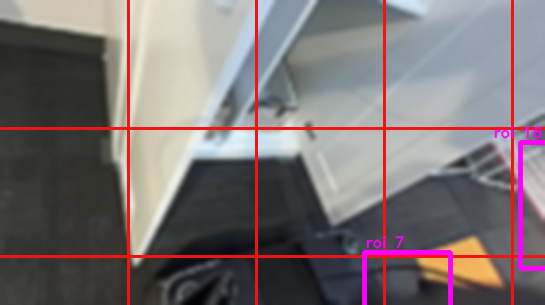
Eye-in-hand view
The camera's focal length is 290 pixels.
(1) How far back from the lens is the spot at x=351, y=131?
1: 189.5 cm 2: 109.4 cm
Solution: 2
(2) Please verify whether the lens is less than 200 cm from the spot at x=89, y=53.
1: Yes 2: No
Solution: 1
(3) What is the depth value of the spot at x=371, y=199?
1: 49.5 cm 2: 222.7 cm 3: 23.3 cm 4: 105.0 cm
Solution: 4
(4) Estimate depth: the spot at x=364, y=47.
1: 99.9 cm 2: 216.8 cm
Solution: 1
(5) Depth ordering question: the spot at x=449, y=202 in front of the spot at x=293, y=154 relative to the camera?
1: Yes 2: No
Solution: 2
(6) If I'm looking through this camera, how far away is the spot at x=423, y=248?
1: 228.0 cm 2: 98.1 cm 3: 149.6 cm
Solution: 3
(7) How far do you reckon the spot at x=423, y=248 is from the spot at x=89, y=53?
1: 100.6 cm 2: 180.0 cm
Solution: 2
